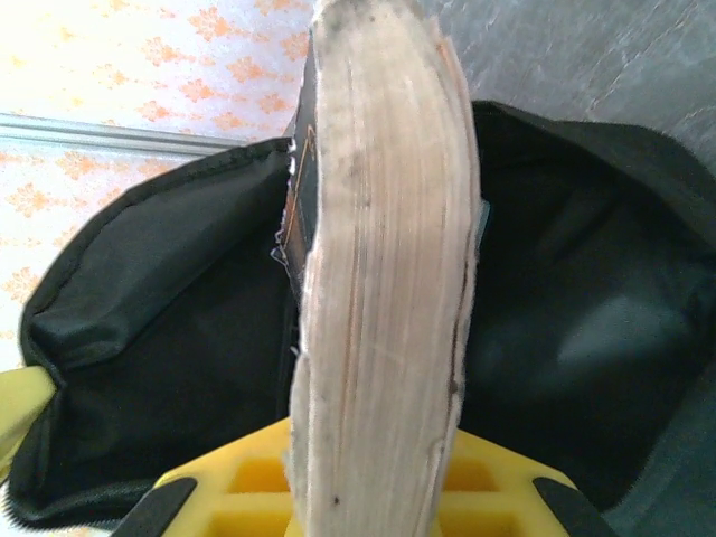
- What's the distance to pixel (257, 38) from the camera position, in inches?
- 24.2 in
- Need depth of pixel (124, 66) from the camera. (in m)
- 0.632 m
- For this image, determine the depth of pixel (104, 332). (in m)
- 0.210 m
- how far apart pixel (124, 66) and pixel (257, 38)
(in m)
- 0.202 m
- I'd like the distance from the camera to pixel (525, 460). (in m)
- 0.069 m
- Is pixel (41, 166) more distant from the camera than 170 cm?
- No
